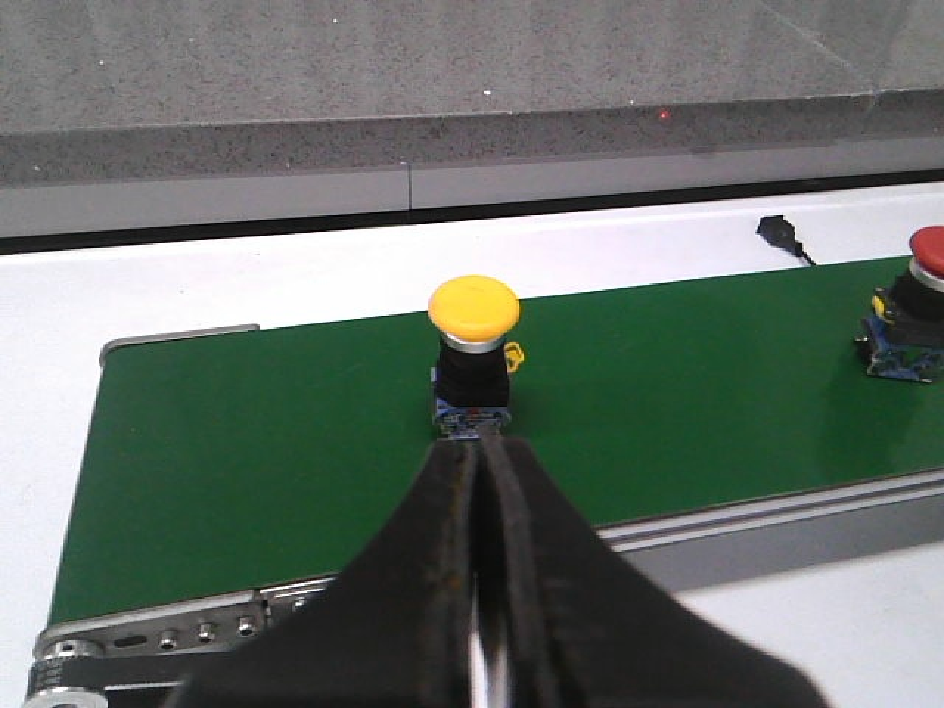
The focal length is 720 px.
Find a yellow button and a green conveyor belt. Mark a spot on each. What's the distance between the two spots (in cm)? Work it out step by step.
Yellow button: pixel (474, 309), depth ~ 30.1 cm
Green conveyor belt: pixel (251, 456), depth ~ 32.8 cm
Gap in the image plane ~ 12.0 cm
Depth gap = 32.8 - 30.1 = 2.7 cm
Straight-line distance = sqrt(gap in the image plane**2 + depth gap**2) = sqrt(12.0**2 + 2.7**2) = 12.3 cm
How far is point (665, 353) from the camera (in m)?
0.38
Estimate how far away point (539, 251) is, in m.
0.56
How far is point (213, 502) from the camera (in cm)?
31.0
